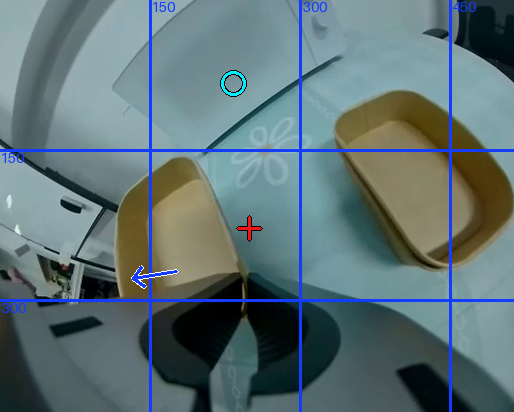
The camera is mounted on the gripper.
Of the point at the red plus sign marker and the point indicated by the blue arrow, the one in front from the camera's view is the point indicated by the blue arrow.
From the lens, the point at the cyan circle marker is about 269 mm away.
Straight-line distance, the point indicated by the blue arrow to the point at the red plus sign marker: 155 mm.
